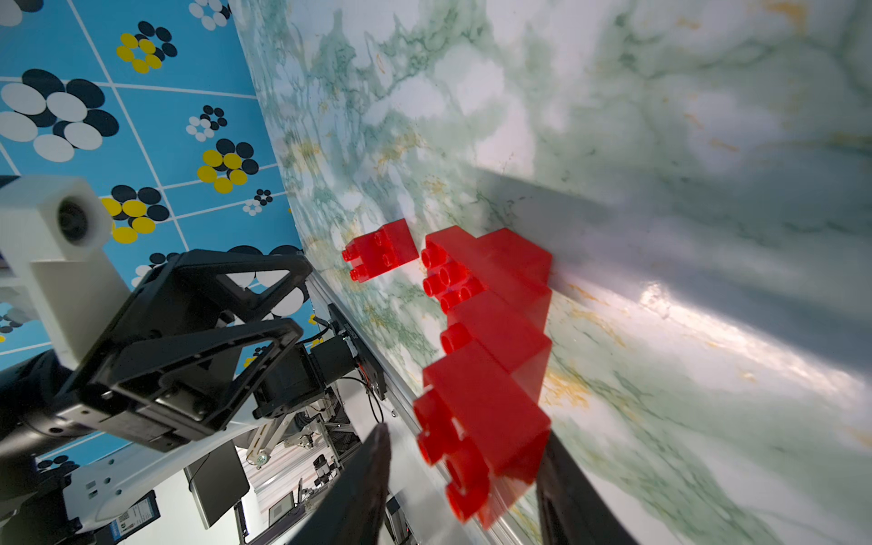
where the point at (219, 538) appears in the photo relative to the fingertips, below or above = below
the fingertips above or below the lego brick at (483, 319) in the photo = below
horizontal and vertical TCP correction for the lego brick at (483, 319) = 1 cm right; 3 cm up
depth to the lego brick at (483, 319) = 10 cm
